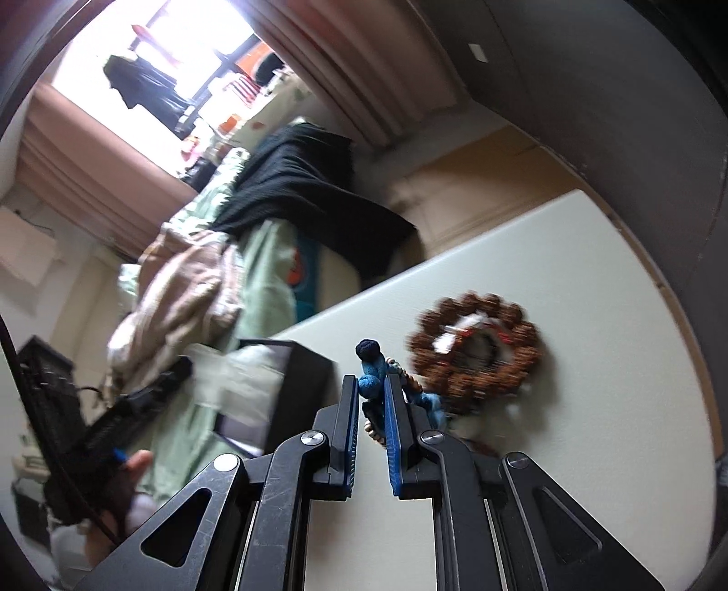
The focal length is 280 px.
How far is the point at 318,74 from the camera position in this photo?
3.120 feet

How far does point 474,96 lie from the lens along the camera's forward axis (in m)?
1.077

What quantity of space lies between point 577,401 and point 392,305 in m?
0.183

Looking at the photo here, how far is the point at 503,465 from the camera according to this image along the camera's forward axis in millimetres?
62

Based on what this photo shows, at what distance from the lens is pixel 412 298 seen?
0.843ft

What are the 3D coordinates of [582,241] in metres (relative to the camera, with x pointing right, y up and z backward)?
(0.174, 0.058, -0.173)

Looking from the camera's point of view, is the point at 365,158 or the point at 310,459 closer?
the point at 310,459

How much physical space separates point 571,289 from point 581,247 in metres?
0.040

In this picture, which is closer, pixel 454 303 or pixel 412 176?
pixel 454 303

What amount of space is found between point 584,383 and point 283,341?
0.244m

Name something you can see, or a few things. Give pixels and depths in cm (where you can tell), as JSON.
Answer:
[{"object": "brown bead bracelet", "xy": [478, 351]}, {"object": "box", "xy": [300, 382], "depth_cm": 23.8}, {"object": "blue knotted bracelet", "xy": [369, 368]}, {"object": "white table", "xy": [569, 273], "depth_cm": 17.3}]

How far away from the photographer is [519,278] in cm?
20.0

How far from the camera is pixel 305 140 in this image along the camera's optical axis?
0.891 meters

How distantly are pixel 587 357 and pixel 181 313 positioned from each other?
592mm

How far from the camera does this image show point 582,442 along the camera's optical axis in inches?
4.86

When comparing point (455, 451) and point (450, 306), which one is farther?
point (450, 306)

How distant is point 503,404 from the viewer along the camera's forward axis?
0.170m

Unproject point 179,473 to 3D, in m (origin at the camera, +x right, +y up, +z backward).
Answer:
(-0.342, -0.292, -0.359)
